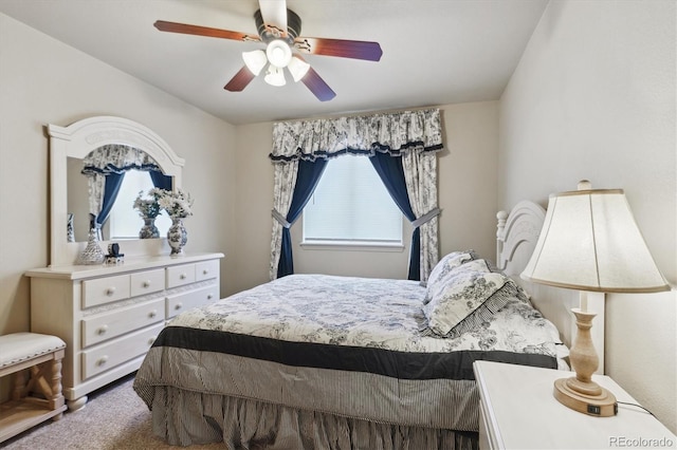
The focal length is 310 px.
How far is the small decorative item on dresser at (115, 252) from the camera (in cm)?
244.9
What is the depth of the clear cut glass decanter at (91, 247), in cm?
236.3
